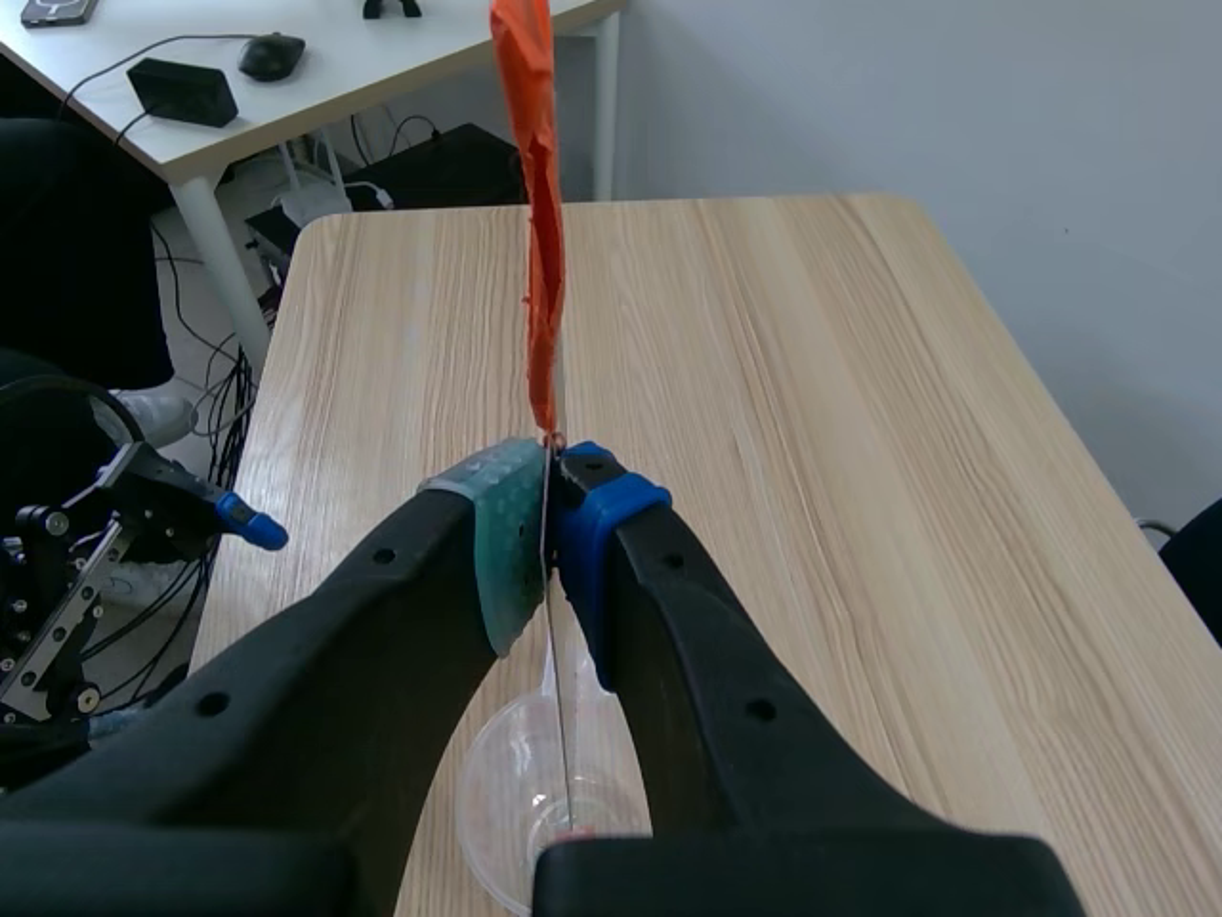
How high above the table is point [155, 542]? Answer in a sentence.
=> Relative to the table, the height of point [155, 542] is 3.8 inches.
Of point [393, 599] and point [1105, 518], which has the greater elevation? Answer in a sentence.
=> Of point [393, 599] and point [1105, 518], point [393, 599] is higher.
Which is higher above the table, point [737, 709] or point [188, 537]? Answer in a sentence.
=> The one that's higher is point [737, 709].
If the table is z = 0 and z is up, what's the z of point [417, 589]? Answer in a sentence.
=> Point [417, 589] is 13.0 inches above the table.
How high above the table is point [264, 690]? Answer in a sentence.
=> Relative to the table, the height of point [264, 690] is 13.4 inches.
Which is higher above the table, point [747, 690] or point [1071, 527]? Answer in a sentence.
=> The one that's higher is point [747, 690].
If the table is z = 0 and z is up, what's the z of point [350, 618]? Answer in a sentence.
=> Point [350, 618] is 13.2 inches above the table.
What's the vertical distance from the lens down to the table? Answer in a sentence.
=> The lens's height over the table is 15.9 inches.
